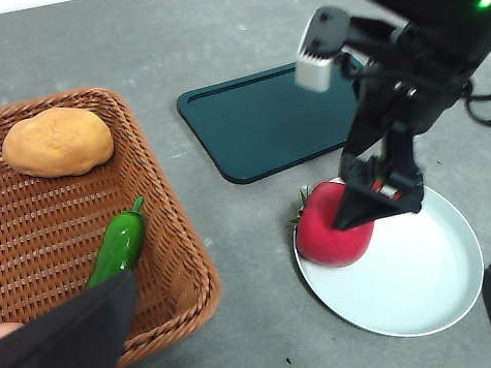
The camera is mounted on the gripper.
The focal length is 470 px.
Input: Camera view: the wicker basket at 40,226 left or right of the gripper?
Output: left
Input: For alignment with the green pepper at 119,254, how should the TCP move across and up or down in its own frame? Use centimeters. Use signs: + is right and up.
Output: (-16.1, -13.4)
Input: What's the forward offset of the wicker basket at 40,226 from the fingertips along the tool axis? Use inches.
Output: 11.1
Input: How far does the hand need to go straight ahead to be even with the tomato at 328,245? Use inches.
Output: 10.2
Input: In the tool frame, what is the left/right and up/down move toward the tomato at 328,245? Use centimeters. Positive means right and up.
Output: (1.4, -13.8)
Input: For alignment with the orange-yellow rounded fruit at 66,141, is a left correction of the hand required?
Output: Yes
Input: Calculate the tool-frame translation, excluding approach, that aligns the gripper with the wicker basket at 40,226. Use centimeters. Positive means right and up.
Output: (-25.0, -13.1)
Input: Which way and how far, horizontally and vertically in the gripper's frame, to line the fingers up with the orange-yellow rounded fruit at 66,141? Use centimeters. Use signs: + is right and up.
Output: (-22.6, -5.8)
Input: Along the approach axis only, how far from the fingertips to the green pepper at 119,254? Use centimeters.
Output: 23.7
